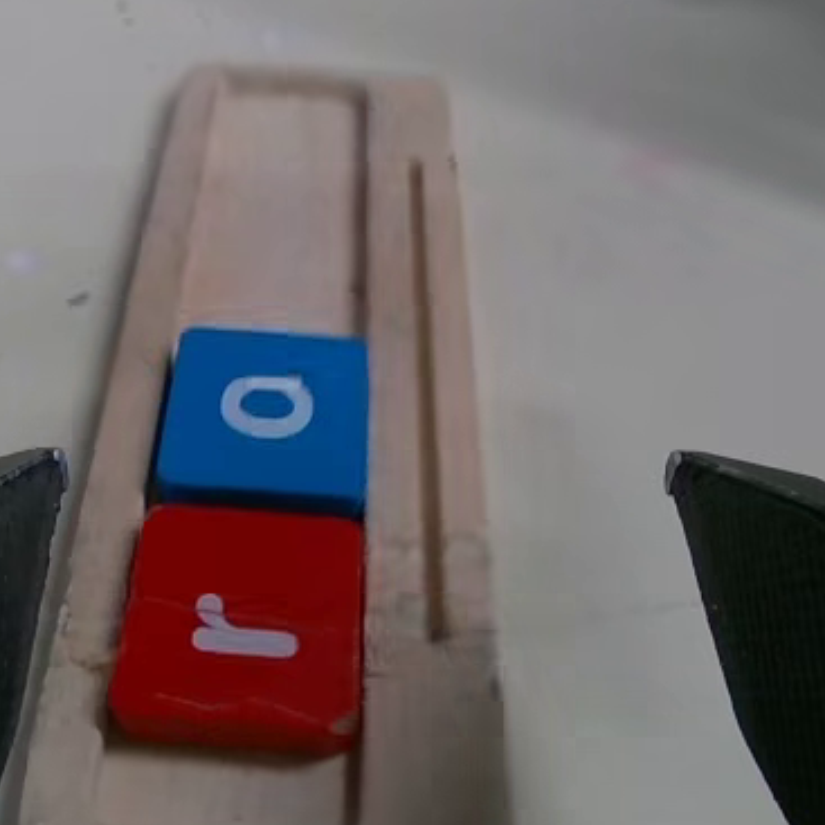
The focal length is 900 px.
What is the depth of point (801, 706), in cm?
7.7
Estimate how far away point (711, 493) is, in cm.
9.5
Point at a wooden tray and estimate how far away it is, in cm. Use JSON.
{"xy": [304, 198], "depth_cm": 18.6}
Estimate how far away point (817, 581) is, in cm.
7.5
